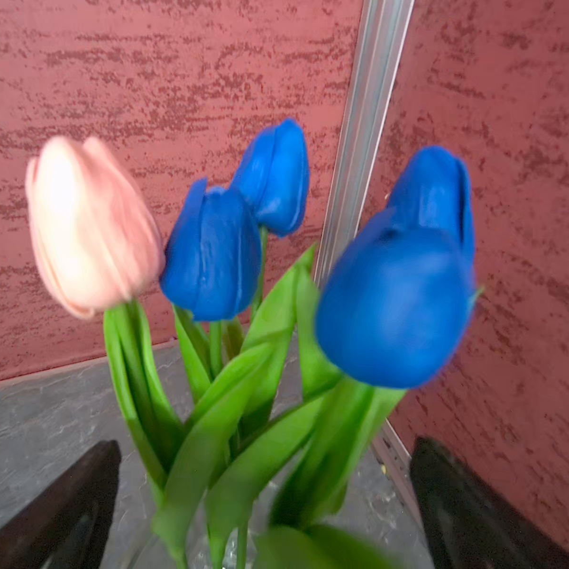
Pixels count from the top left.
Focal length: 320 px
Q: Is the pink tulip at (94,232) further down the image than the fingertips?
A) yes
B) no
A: B)
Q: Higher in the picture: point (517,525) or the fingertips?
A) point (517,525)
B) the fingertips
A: B)
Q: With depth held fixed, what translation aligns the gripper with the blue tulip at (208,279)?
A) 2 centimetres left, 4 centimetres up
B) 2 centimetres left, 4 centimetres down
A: A)
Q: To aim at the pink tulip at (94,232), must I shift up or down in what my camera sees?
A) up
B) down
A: A)
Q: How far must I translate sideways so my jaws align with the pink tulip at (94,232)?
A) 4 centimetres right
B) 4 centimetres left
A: B)
